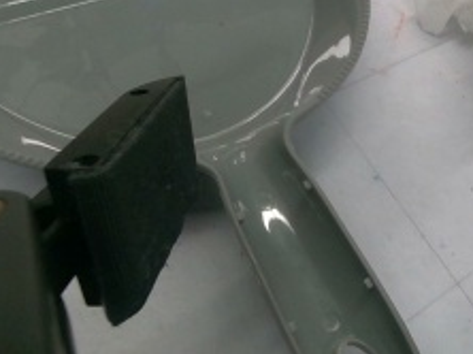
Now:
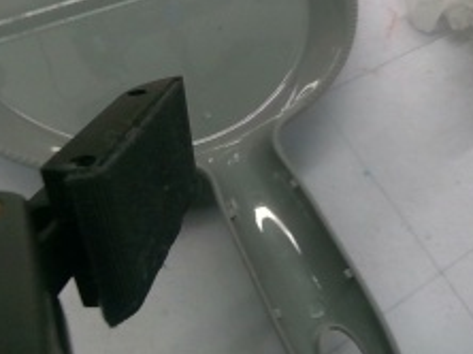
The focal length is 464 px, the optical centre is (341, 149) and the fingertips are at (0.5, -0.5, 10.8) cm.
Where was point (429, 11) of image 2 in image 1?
[439, 12]
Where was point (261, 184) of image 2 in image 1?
[269, 185]
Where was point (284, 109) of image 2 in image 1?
[295, 106]
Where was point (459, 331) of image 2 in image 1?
out of view
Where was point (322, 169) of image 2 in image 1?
[330, 173]
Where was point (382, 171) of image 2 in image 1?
[393, 176]
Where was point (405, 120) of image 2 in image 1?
[416, 123]
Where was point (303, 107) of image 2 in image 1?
[315, 104]
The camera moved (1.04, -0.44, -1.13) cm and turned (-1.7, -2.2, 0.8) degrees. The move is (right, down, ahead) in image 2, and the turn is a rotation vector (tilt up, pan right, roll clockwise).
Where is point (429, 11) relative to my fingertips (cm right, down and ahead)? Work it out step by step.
In image 1: (439, 12)
Lens distortion: small
Corrected for the turn = (439, 12) rotated by (1.7, 2.2, -0.8) degrees = (457, -6)
Shift in x = 457 - 429 = 28 px
Pixels from centre = 457 - 341 = 116 px
Depth = (focal length * move right - pixels from centre * move ahead) / shift = (464 * 1.04 - 116 * (-1.13)) / 28 = (482.56 - (-131.08)) / 28 = 613.64 / 28 = 21.9 cm
Right of the camera = (x - centre x) * depth / focal length = (429 - 341) * 21.9 / 464 = 4.2 cm
Down from the camera = (y - centre y) * depth / focal length = (11 - 149) * 21.9 / 464 = -6.5 cm
Offset = (right, down, depth) - fingertips = (4.2, -6.5, 21.9) - (0.5, -0.5, 10.8) = (3.7, -6.0, 11.1) cm
Between the fingers? no
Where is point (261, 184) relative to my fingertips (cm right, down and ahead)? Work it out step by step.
In image 1: (269, 185)
Lens distortion: small
Corrected for the turn = (269, 185) rotated by (1.7, 2.2, -0.8) degrees = (288, 172)
Shift in x = 288 - 261 = 27 px
Pixels from centre = 288 - 341 = -53 px
Depth = (focal length * move right - pixels from centre * move ahead) / shift = (464 * 1.04 - (-53) * (-1.13)) / 27 = (482.56 - 59.89) / 27 = 422.67 / 27 = 15.7 cm
Right of the camera = (x - centre x) * depth / focal length = (261 - 341) * 15.7 / 464 = -2.7 cm
Down from the camera = (y - centre y) * depth / focal length = (184 - 149) * 15.7 / 464 = 1.2 cm
Offset = (right, down, depth) - fingertips = (-2.7, 1.2, 15.7) - (0.5, -0.5, 10.8) = (-3.2, 1.7, 4.9) cm
Between the fingers? no
